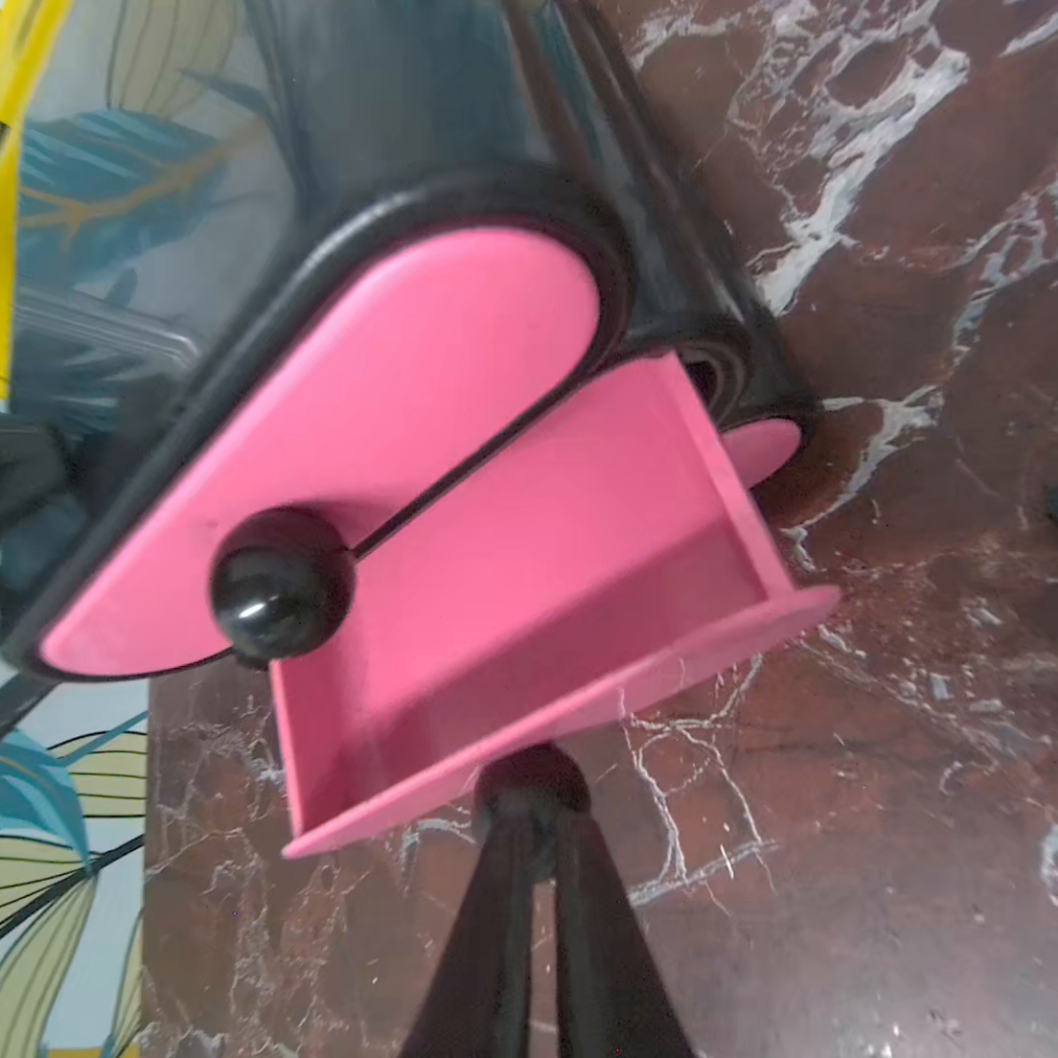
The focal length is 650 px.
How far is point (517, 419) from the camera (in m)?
0.14
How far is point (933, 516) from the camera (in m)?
0.20
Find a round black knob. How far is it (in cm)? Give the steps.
Location: (283, 583)
Edges: (239, 527), (323, 643)
Apparent size = sqrt((323 - 239)^2 + (643 - 527)^2) = 143 px
True size: about 2.9 cm
Distance = focal length * true size / apparent size = 650 * 2.9 / 143 = 13.2 cm
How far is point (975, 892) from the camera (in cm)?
17.9
